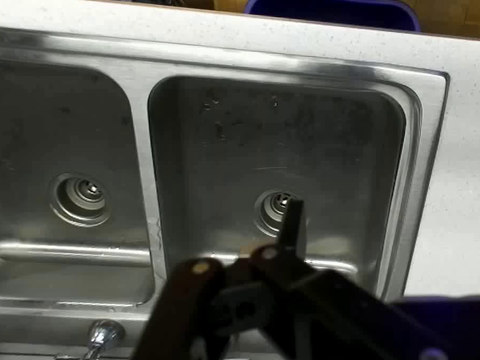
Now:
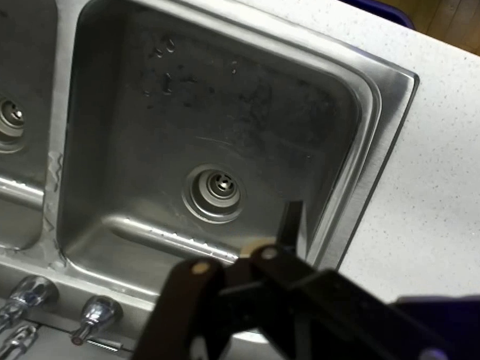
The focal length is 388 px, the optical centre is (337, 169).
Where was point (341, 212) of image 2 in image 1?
[405, 203]
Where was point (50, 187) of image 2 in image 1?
[154, 247]
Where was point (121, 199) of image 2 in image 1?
[203, 239]
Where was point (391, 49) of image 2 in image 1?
[420, 57]
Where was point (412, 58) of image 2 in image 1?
[439, 60]
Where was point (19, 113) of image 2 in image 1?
[93, 188]
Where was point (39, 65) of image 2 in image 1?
[105, 144]
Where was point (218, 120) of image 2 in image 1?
[271, 149]
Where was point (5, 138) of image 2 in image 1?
[89, 213]
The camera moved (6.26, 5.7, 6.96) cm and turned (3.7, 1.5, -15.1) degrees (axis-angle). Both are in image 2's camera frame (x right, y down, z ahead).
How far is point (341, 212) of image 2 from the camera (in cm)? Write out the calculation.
Same point in image 1: (405, 203)
Lens distortion: small
Corrected for the turn = (405, 203) rotated by (-3.7, -1.5, 15.1) degrees = (381, 243)
Shift in x = 381 - 341 = 40 px
Pixels from centre = 381 - 337 = 44 px
Depth = (focal length * move right - pixels from centre * move ahead) / shift = (388 * 6.26 - 44 * 6.96) / 40 = (2428.88 - 306.24) / 40 = 2122.64 / 40 = 53.1 cm
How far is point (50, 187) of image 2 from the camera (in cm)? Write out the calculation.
Same point in image 1: (154, 247)
Lens distortion: small
Corrected for the turn = (154, 247) rotated by (-3.7, -1.5, 15.1) degrees = (122, 221)
Shift in x = 122 - 50 = 72 px
Pixels from centre = 122 - 337 = -215 px
Depth = (focal length * move right - pixels from centre * move ahead) / shift = (388 * 6.26 - (-215) * 6.96) / 72 = (2428.88 - (-1496.4)) / 72 = 3925.28 / 72 = 54.5 cm
